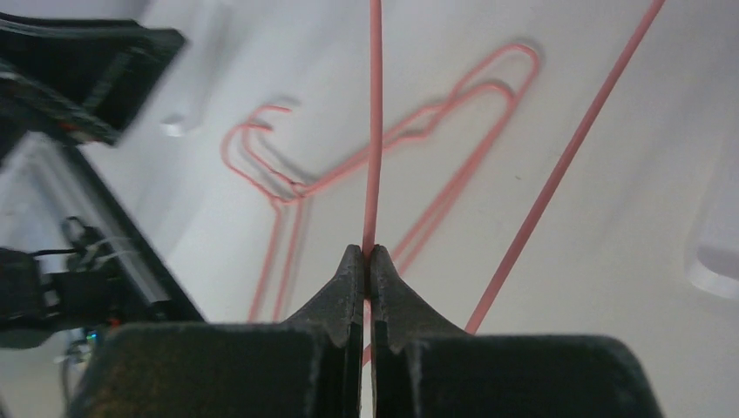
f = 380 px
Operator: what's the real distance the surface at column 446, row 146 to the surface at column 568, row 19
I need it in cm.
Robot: approx 13.0 cm
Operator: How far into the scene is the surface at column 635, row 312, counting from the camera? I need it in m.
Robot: It's roughly 0.242 m from the lens.
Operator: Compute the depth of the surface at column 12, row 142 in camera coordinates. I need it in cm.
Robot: 22.5 cm.
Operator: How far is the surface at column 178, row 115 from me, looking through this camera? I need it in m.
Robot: That's 0.415 m.
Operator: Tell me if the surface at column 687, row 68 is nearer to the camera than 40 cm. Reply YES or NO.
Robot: YES
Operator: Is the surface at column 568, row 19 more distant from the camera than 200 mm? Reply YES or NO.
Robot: YES
